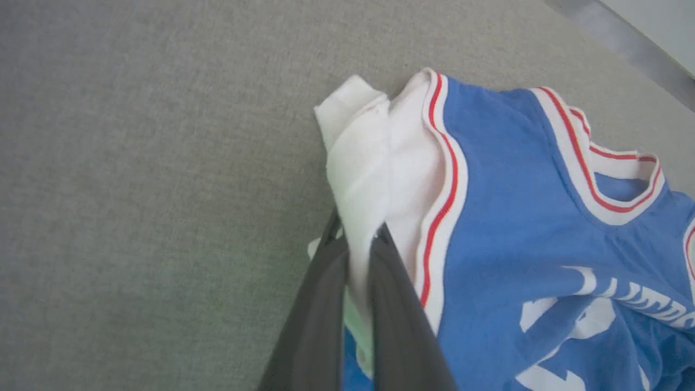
What's the depth to the point at (96, 39)?

11.8cm from the camera.

Which is closer to the camera if you compare the point at (111, 18) and the point at (557, 178)?

the point at (111, 18)

Quick check: how far is the point at (252, 226) from the point at (200, 200)?

About 2.7cm, straight-line.

